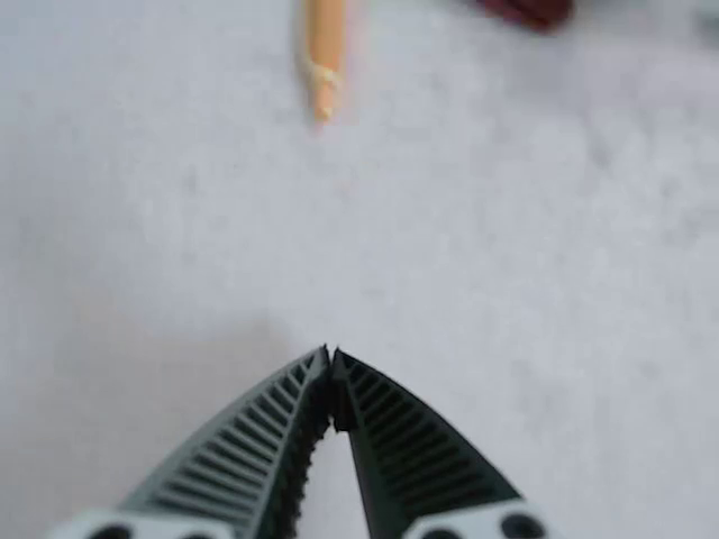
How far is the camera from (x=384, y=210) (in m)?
0.172

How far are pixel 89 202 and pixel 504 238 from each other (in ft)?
0.486

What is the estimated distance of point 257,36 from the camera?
0.200 metres

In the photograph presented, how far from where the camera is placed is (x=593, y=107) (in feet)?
0.586

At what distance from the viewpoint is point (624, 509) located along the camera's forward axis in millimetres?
144

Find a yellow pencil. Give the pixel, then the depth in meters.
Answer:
(325, 55), 0.193 meters

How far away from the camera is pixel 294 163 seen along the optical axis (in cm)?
18.5

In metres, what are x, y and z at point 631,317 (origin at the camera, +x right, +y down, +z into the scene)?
(0.084, 0.014, 0.159)

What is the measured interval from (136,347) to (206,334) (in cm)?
2.4

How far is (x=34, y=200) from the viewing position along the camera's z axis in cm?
18.5

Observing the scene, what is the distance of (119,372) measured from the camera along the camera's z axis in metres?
0.169

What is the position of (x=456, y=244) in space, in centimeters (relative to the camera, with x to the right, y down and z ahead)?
(3.1, -0.9, 16.6)

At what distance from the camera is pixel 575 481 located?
14.8cm

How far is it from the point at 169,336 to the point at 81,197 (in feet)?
0.206

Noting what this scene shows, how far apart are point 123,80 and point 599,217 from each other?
0.610ft
